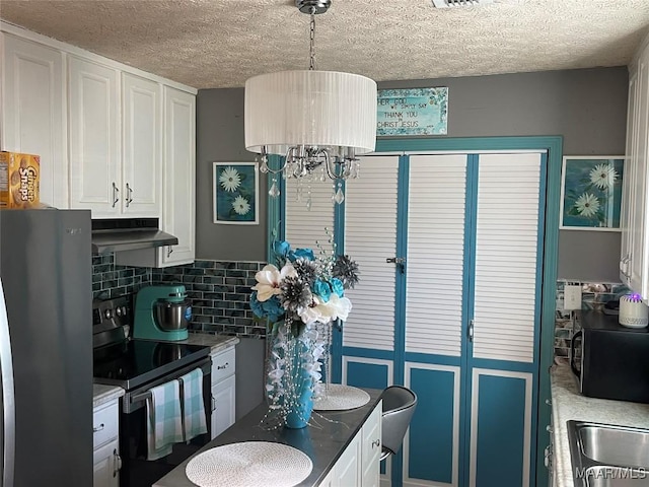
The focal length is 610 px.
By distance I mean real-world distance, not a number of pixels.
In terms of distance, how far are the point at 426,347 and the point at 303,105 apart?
204 cm

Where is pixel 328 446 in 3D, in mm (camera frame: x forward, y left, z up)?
(2021, -12, -677)

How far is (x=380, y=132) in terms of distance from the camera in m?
3.49

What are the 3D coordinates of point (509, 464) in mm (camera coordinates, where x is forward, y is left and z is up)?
(3338, -1018, -1213)

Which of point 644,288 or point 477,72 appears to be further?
point 477,72

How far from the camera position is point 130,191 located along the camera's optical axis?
3219 mm

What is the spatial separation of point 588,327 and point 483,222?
0.85 metres

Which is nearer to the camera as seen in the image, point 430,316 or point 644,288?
point 644,288

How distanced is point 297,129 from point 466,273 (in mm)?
1842

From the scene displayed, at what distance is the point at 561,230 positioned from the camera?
10.5ft

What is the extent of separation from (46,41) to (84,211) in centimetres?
88

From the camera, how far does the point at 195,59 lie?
3029mm

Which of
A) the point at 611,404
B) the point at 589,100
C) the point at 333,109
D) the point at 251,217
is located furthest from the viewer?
the point at 251,217

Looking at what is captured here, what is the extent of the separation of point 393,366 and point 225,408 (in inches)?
42.2

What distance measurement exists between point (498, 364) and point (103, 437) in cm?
205

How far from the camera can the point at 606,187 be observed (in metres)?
3.12

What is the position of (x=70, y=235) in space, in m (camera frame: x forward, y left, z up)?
(2.21, 0.93, 0.03)

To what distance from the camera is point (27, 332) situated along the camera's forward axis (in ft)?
6.59

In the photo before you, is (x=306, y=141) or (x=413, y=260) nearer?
(x=306, y=141)

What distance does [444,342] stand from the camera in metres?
3.44

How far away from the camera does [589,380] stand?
106 inches

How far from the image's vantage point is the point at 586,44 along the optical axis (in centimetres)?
266

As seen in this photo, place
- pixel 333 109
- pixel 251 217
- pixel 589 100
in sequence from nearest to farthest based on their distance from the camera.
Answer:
pixel 333 109, pixel 589 100, pixel 251 217
